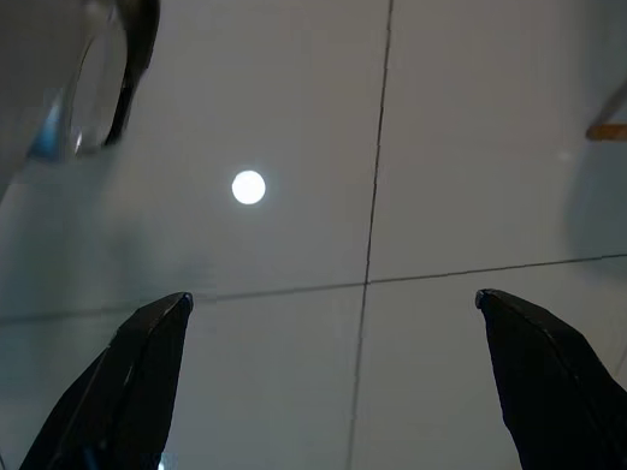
Operator: Which one is closer up, the spot at (596,67) or the spot at (153,33)?
[A] the spot at (596,67)
[B] the spot at (153,33)
Robot: B
Operator: how far away is the spot at (388,267) from the spot at (596,67)
[A] 117 cm
[B] 50 cm
[C] 77 cm
Robot: B
Operator: Do you think the spot at (616,278) or the spot at (388,267) is closer to the camera?
[A] the spot at (388,267)
[B] the spot at (616,278)
Robot: A
Operator: How far is the spot at (157,30) from me, looking through this camera?
[A] 121 cm
[B] 252 cm
[C] 58 cm
Robot: C
Operator: The spot at (404,185) is how far from the camera?
[A] 126 cm
[B] 205 cm
[C] 333 cm
[D] 78 cm
Robot: D
Operator: The spot at (561,248) is how far from the camera?
[A] 180 cm
[B] 92 cm
[C] 24 cm
[D] 47 cm
Robot: B
Operator: What is the true 3D distance from the spot at (561,248) to the spot at (153,33)?
[A] 78 cm
[B] 55 cm
[C] 110 cm
Robot: A
